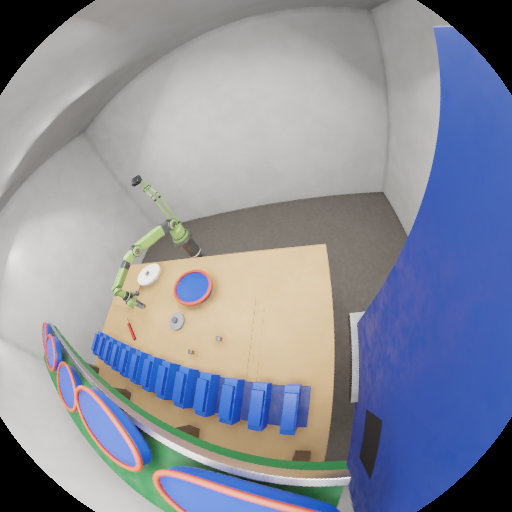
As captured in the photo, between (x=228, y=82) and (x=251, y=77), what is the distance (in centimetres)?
25.3

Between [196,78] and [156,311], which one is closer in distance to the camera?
[156,311]

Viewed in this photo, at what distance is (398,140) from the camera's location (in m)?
1.304

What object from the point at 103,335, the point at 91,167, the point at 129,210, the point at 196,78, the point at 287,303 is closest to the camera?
the point at 287,303

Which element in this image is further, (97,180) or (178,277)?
(97,180)

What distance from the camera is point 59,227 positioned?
142.9cm

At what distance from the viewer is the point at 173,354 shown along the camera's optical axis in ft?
2.929

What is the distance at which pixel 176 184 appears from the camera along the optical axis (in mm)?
2530

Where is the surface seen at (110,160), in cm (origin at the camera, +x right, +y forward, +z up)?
(-244.5, 206.9, 160.5)

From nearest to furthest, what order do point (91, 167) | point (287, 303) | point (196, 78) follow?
point (287, 303)
point (196, 78)
point (91, 167)

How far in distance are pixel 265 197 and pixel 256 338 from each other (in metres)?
2.205

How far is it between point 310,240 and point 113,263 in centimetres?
302.3

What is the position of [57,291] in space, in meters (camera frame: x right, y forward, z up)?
(-2.651, 1.349, -0.474)

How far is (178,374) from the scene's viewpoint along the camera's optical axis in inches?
27.17

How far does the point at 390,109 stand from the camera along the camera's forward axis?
1.170 metres

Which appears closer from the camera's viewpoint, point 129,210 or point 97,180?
point 97,180

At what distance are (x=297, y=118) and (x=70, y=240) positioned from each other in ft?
11.051

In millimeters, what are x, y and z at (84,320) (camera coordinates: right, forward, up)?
(-2494, 1690, -938)

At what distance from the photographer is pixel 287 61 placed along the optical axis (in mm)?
1053

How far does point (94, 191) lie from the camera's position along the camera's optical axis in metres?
1.978

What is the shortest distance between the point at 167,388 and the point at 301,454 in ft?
2.341

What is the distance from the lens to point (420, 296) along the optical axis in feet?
0.662

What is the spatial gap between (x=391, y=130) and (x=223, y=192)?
2498 mm
